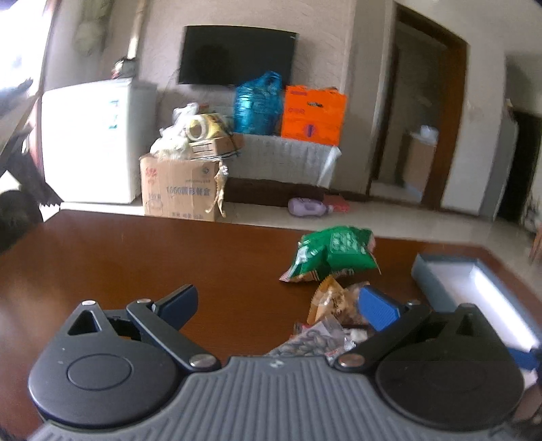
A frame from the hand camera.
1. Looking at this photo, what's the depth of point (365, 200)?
Looks like 2.392m.
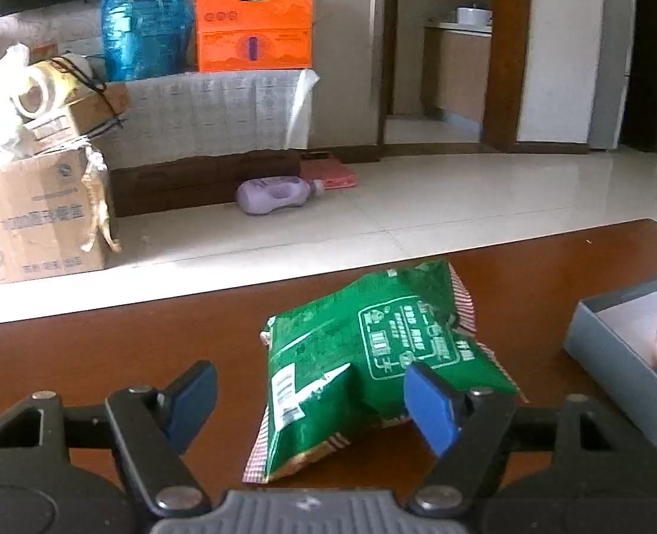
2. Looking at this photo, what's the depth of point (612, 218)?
Looks like 1.882m.
